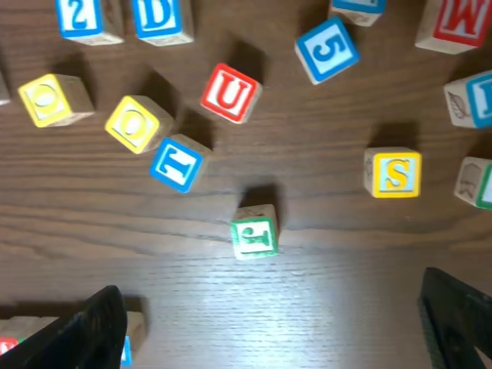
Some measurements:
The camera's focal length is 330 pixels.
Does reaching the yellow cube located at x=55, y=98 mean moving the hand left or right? Left.
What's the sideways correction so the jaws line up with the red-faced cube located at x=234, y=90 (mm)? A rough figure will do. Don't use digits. Left by nineteen millimetres.
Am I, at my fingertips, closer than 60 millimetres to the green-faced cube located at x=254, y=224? No.
